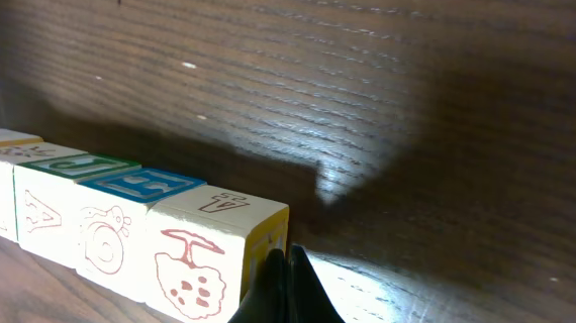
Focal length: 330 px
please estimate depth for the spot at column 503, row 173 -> 8.0 cm.
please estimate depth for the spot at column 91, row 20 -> 11.9 cm.
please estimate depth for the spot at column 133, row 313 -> 14.4 cm.
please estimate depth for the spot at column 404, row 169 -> 8.8 cm.
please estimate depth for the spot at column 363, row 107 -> 8.9 cm.
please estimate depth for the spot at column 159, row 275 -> 8.8 cm.
